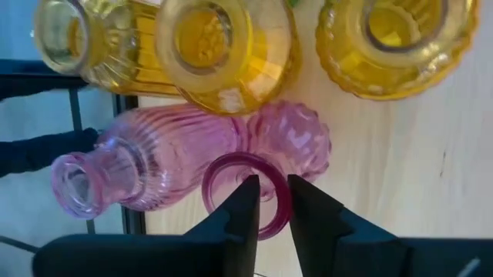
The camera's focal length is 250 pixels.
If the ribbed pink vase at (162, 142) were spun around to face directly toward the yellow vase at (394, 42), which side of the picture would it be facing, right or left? right
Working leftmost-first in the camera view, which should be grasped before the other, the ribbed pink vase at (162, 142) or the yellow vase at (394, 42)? the ribbed pink vase
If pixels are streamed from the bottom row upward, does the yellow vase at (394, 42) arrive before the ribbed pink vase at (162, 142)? no
